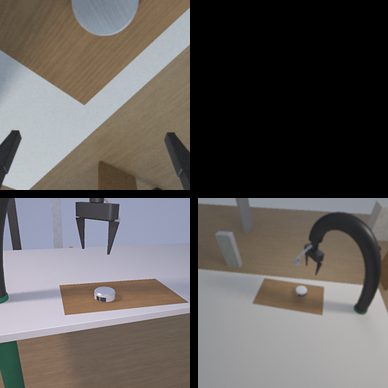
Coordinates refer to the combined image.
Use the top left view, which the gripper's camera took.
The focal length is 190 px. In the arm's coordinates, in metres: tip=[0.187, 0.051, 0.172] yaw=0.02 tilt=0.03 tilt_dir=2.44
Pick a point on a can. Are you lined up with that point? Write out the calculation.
Can: at (104, 14)
Spot straight below the gripper: (96, 38)
Gap right in the image ≈ 0.011 m
Gap up in the image ≈ 0.043 m
Image right, in the arm's axes = (cos(yaw), sin(yaw)) = (cos(0.02), sin(0.02)) = (1.000, 0.020)
Image up, in the arm's axes = (-sin(yaw), cos(yaw)) = (-0.020, 1.000)
Move = gap right × image right + gap up × image up = 0.011 × (1.000, 0.020) + 0.043 × (-0.020, 1.000) = (0.010, 0.043) m
Goal = tip + move = (0.187, 0.051) + (0.010, 0.043) = (0.197, 0.094) m
Distance to move = √(0.010² + 0.043²) = 0.044 m
Lined up (within 0.02 m)? 0.044 ≥ 0.02, so no
